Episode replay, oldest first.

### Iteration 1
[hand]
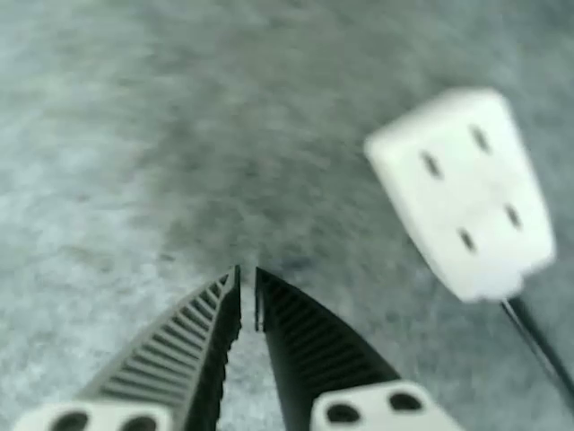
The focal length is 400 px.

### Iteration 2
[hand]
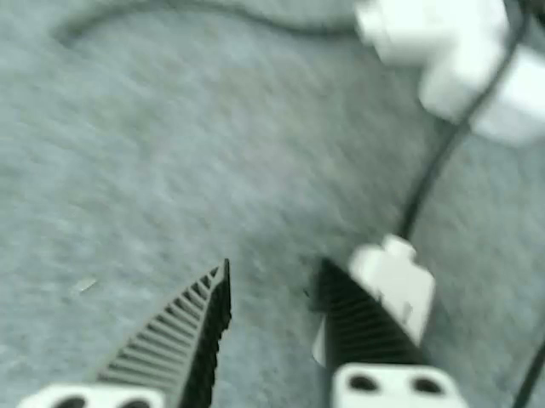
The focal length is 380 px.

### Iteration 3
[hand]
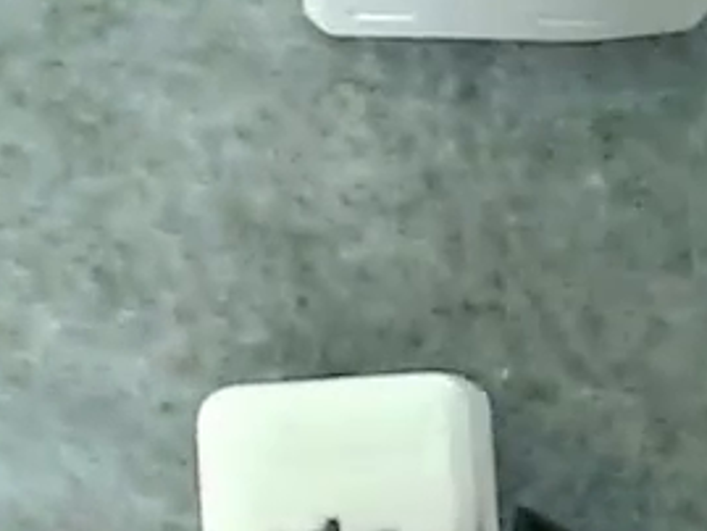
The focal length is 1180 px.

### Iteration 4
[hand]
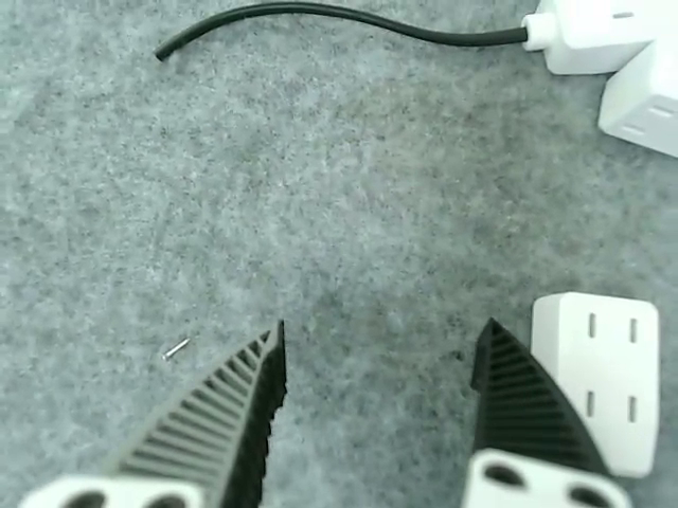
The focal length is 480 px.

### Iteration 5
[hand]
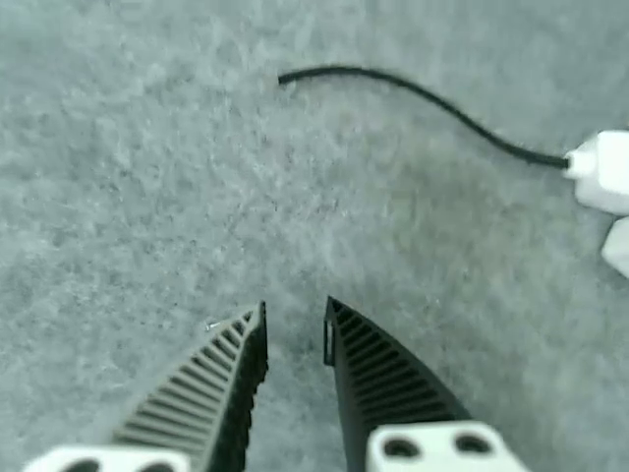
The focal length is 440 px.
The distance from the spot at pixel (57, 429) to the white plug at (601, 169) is 222 mm.
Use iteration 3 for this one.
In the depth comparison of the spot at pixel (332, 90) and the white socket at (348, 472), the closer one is the white socket at (348, 472).
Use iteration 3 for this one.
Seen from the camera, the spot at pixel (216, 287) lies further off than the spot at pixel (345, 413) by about 24 mm.
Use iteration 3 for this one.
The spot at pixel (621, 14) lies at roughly 137 mm from the camera.
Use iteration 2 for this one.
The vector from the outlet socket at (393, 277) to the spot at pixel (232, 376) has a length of 75 mm.
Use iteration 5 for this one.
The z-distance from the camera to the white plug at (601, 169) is 179 mm.
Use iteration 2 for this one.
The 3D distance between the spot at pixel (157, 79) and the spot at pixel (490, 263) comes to 162 mm.
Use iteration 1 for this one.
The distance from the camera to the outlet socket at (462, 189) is 96 mm.
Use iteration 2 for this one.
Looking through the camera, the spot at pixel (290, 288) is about 158 mm away.
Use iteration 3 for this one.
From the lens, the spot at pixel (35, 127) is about 148 mm away.
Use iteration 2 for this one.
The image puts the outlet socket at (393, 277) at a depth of 145 mm.
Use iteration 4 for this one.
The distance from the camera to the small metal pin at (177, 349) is 152 mm.
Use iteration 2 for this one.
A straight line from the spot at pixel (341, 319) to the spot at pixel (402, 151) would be 98 mm long.
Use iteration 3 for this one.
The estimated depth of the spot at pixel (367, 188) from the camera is 147 mm.
